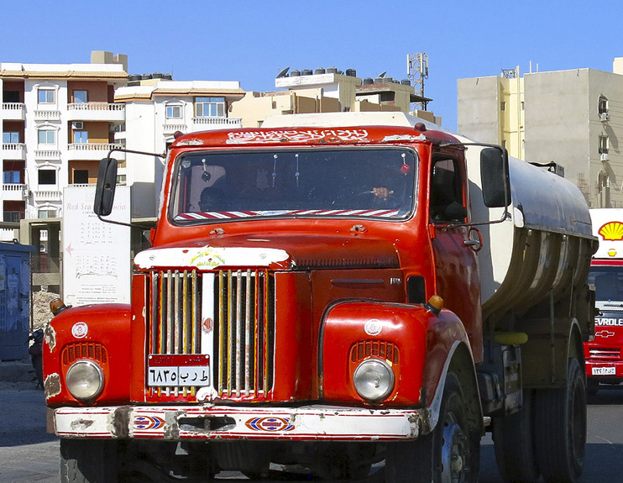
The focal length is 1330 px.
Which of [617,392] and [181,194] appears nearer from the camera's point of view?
[181,194]

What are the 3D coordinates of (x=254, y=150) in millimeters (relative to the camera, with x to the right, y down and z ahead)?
(-371, -594, 8739)

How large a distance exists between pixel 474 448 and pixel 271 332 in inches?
73.6

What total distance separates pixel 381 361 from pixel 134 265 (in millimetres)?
1457

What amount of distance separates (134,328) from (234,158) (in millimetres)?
1875

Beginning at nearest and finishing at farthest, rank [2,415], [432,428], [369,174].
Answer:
[432,428] → [369,174] → [2,415]

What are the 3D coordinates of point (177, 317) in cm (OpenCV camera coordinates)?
(-71, 41, 710)

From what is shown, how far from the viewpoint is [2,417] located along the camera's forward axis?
18.9 metres

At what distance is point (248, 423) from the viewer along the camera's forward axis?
22.8ft

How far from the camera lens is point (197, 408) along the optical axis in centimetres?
703

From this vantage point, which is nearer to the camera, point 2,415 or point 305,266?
point 305,266

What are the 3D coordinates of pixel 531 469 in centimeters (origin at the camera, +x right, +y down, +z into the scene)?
(184, 191, 1105)

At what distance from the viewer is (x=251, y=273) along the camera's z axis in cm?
707

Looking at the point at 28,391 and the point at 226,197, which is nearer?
the point at 226,197

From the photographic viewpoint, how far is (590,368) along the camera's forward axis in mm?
21144

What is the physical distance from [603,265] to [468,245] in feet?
43.3

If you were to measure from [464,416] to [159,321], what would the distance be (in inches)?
79.5

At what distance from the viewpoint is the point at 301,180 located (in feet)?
28.2

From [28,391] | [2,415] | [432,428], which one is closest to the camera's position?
[432,428]

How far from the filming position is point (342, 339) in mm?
7093

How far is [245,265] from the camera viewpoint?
7059 mm

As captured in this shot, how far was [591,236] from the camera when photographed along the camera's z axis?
43.2 ft

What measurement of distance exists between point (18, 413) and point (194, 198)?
38.0 ft
